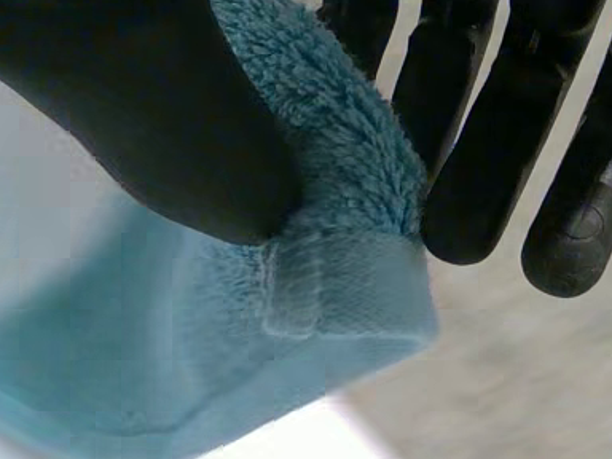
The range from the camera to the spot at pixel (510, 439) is 59.7cm.
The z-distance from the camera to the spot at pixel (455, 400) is 61.6cm.
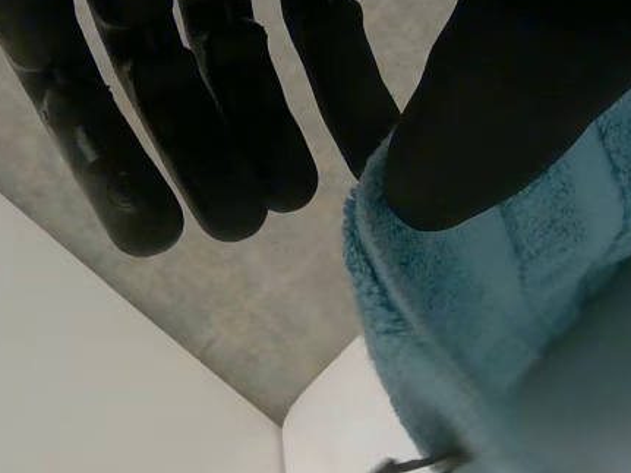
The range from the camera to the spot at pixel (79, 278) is 67.4cm.
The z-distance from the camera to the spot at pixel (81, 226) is 69.6cm.
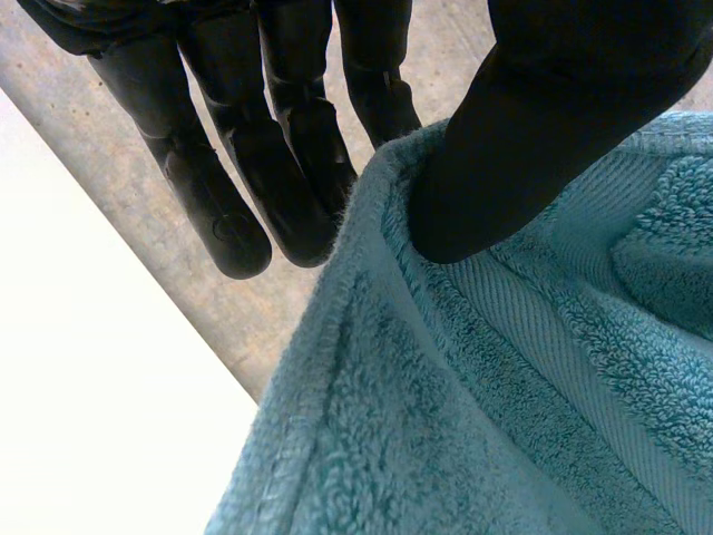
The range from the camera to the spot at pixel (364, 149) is 62.1cm.
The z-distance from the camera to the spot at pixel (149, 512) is 64.5cm.
